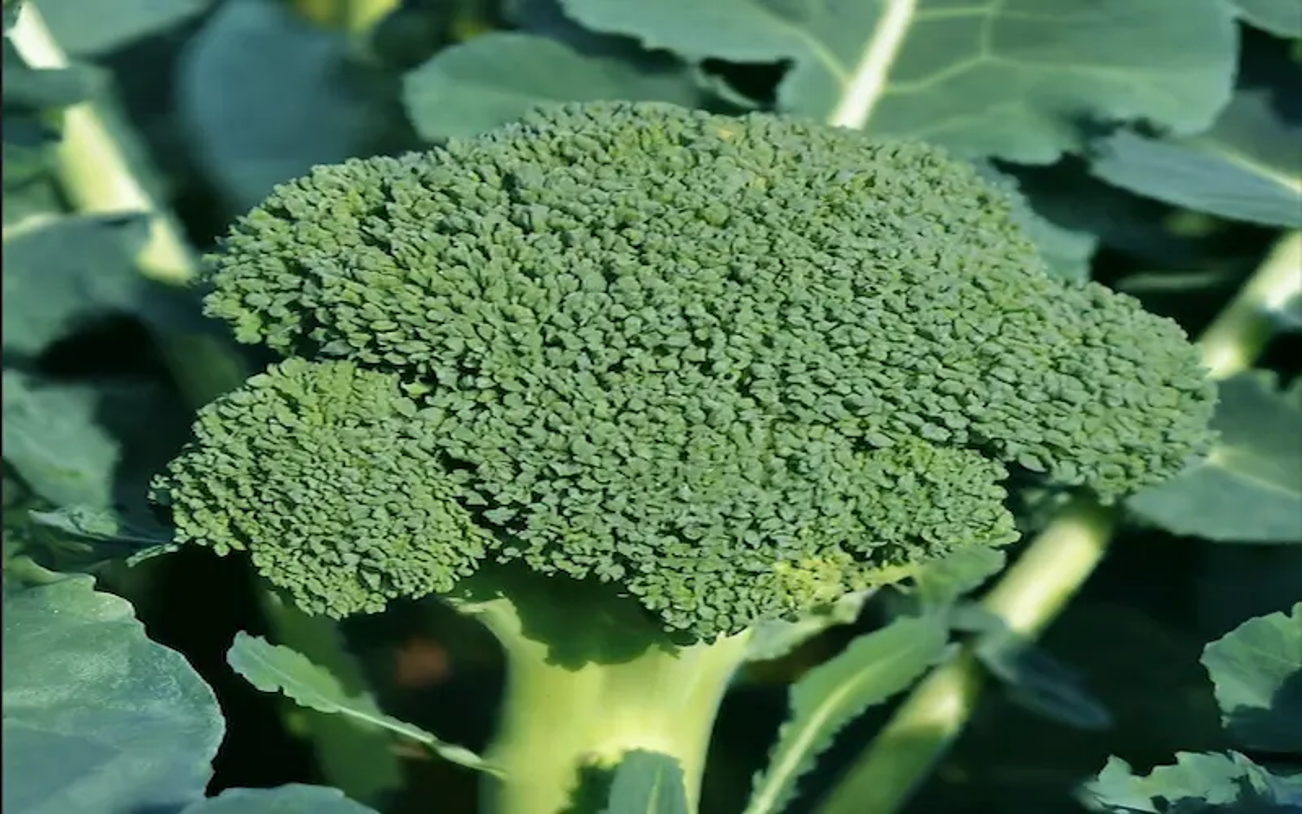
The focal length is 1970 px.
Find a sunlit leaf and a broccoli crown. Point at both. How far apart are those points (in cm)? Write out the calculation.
Sunlit leaf: at (327, 692), depth ~ 31.8 cm
Broccoli crown: at (659, 363), depth ~ 29.7 cm
Difference in the image plane ~ 7.5 cm
Depth difference = 31.8 - 29.7 = 2.1 cm
Straight-line distance = sqrt(difference in the image plane**2 + depth difference**2) = sqrt(7.5**2 + 2.1**2) = 7.8 cm
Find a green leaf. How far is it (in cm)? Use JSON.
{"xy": [529, 82], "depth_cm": 39.2}
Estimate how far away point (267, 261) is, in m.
0.31
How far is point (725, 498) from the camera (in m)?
0.29
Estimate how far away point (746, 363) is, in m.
0.30
